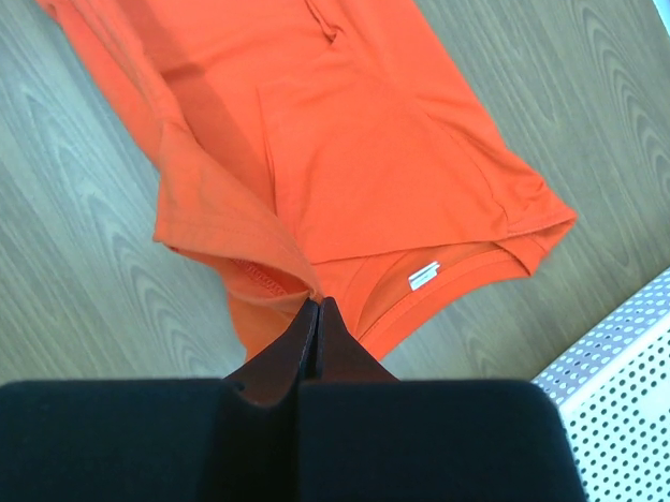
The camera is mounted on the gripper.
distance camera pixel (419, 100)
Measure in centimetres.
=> Estimated at 35.6 cm.
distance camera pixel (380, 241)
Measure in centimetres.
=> Estimated at 35.6 cm.
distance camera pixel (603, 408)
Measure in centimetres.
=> Estimated at 38.6 cm.
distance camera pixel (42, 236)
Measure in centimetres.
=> Estimated at 33.4 cm.
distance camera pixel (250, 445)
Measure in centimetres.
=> Estimated at 5.0 cm.
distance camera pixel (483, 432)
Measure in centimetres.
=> Estimated at 3.1 cm.
